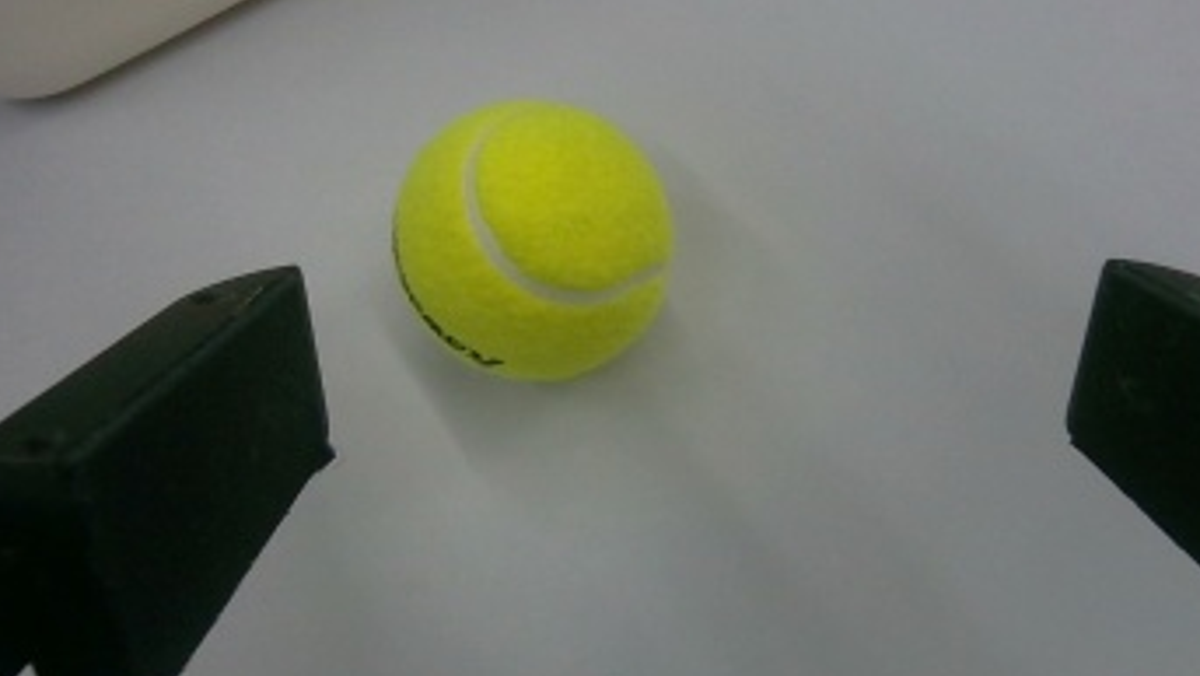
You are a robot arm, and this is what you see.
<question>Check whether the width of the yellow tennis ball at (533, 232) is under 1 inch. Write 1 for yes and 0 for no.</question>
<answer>0</answer>
